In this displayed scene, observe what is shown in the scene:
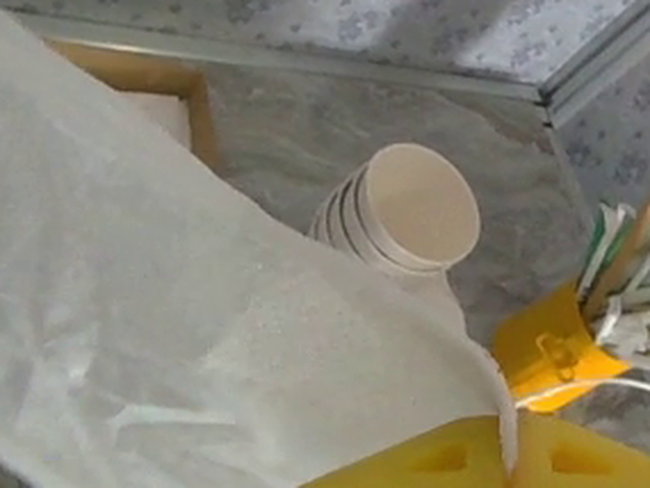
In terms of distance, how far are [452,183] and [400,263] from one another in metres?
0.077

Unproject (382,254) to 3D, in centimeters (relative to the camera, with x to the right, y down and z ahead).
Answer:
(3.7, 0.6, 57.2)

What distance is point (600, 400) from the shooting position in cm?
83.6

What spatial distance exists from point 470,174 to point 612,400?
25.9cm

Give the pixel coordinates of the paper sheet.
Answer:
(94,293)

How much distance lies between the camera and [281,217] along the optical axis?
0.758 metres

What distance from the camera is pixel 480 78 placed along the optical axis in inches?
39.24

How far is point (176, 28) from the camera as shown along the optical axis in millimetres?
810

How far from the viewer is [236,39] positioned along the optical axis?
842 millimetres

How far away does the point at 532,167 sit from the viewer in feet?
3.108

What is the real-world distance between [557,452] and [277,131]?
729 millimetres

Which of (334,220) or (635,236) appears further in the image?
(635,236)

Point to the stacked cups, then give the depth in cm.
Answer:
(402, 210), 58.0 cm

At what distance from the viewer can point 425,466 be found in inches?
3.21

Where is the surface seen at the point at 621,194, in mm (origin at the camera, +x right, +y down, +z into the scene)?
(340, -54, 997)

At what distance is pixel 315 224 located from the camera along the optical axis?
0.627 meters

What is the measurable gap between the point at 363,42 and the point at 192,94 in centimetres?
23.8
